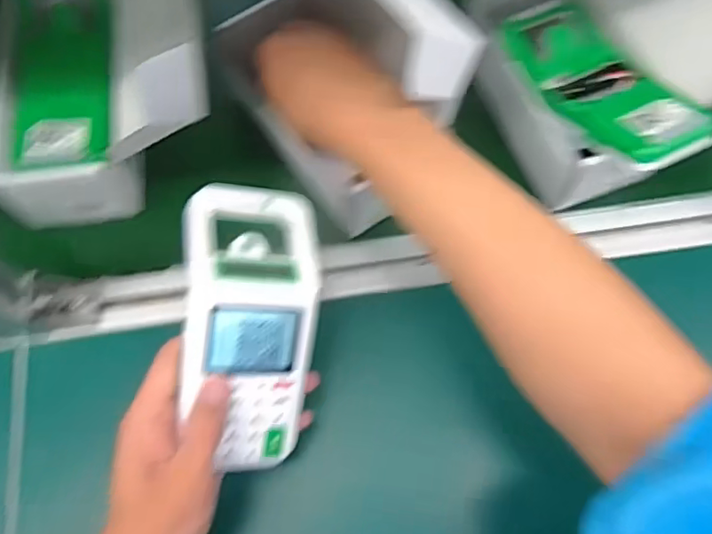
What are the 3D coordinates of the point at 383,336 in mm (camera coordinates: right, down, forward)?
(25, 62, 524)

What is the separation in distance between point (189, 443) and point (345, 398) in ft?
0.684

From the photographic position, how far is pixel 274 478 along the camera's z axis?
1.569 ft

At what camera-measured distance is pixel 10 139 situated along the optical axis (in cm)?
43.8

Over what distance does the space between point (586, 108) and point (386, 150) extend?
0.574ft

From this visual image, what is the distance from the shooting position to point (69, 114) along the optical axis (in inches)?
17.63

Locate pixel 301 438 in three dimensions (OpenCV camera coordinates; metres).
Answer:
(-0.046, 0.144, 0.493)

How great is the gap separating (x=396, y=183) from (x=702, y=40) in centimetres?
25.5

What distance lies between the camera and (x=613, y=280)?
31.7 centimetres

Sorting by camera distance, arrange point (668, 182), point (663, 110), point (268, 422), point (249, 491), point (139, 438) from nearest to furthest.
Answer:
point (139, 438) < point (268, 422) < point (663, 110) < point (249, 491) < point (668, 182)

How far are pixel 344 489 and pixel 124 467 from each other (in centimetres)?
22.8

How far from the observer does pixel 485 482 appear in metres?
0.503

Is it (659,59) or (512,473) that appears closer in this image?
(659,59)

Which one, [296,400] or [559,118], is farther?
[559,118]

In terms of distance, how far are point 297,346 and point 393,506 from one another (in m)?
0.224

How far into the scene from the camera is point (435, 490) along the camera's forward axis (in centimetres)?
50.9

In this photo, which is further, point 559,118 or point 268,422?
point 559,118

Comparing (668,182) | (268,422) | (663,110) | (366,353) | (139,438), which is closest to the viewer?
(139,438)

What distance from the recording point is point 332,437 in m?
0.506

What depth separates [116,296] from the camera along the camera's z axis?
1.542ft

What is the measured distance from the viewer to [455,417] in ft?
1.698

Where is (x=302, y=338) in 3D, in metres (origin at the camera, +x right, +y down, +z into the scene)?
(-0.033, 0.044, 0.362)

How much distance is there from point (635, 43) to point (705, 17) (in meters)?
0.048
